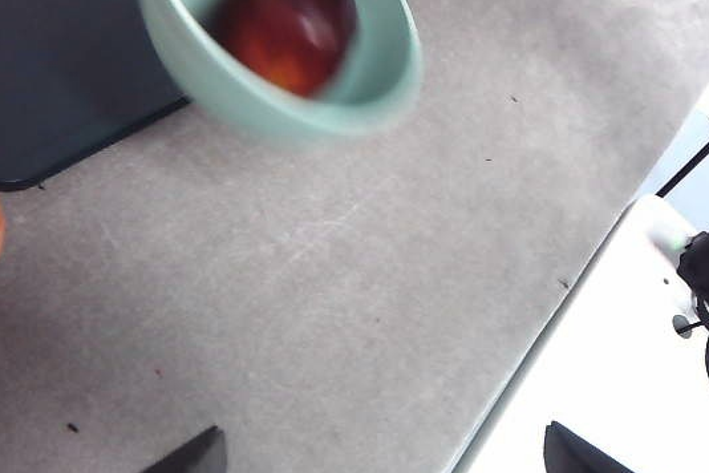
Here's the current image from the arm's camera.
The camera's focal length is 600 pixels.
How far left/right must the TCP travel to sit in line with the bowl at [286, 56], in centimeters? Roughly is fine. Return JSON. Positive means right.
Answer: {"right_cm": -5}
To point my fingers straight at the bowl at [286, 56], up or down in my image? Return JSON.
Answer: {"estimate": "up"}
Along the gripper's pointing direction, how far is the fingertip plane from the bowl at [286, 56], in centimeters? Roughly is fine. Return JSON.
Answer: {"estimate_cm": 22}
